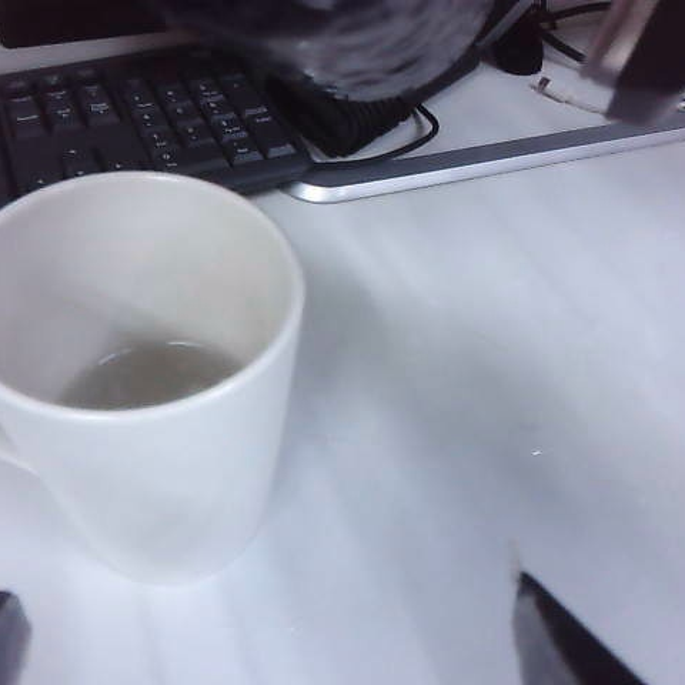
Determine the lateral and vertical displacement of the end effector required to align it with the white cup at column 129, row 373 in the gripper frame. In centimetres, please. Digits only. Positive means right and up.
-6.1, -4.0

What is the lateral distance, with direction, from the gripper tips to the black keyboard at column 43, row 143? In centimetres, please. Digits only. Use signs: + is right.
-13.7

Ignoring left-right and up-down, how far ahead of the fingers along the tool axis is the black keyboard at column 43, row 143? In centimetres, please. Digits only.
27.3

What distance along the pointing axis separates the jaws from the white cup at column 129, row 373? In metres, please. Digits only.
0.129

